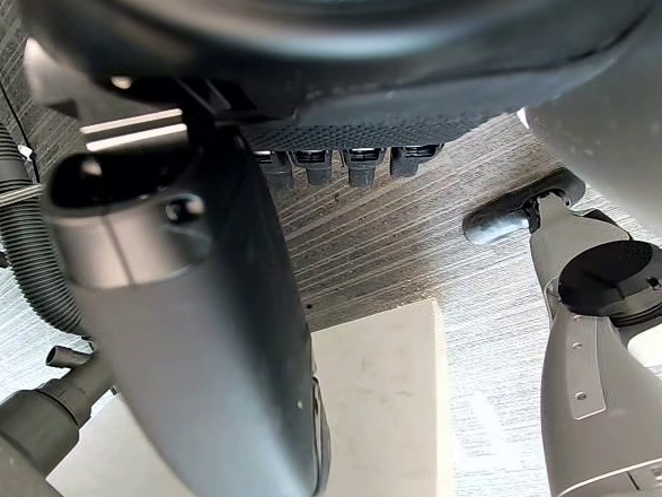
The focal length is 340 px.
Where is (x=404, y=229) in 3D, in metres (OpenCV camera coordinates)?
(0.152, -0.039, 0.697)

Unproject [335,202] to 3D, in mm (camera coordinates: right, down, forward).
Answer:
(10, -97, 712)

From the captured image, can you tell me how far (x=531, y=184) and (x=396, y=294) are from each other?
344 mm

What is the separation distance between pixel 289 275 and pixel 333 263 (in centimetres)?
70.4

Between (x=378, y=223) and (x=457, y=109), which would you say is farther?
(x=378, y=223)

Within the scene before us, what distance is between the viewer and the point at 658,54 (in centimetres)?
5.7

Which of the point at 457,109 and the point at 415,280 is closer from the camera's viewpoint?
the point at 457,109

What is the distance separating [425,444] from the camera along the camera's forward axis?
0.440m

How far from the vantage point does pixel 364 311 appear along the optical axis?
0.796m

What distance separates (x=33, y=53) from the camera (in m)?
0.046

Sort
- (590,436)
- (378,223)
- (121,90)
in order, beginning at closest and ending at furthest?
(121,90) < (590,436) < (378,223)

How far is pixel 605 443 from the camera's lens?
207 mm

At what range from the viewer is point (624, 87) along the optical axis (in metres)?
0.071

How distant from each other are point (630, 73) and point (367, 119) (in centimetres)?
5.4

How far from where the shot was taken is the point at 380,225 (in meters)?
0.707

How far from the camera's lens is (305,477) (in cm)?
8.7

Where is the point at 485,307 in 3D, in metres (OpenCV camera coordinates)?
(0.331, 0.126, 0.723)

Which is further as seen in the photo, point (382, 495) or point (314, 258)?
point (314, 258)

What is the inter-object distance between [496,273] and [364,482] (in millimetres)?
456

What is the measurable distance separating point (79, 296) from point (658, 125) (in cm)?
11.3

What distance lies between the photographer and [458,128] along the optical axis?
0.082 m

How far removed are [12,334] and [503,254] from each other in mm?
1630

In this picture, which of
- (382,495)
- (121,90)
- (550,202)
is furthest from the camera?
(550,202)
